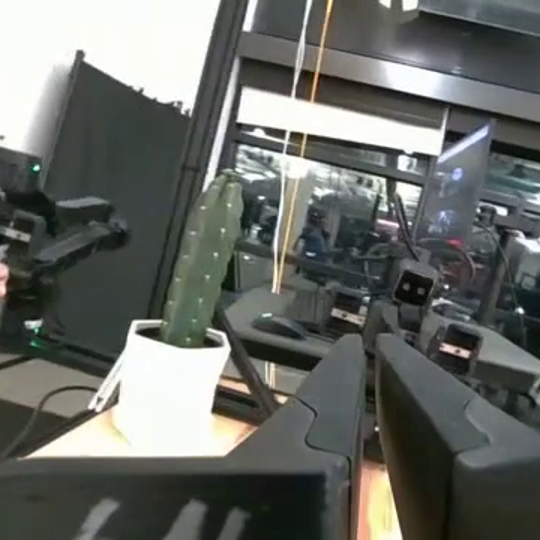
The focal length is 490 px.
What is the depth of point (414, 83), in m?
3.45
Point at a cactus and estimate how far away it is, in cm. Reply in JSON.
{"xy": [210, 234], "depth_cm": 62.3}
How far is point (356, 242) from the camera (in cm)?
363.0
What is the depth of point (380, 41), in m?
3.46
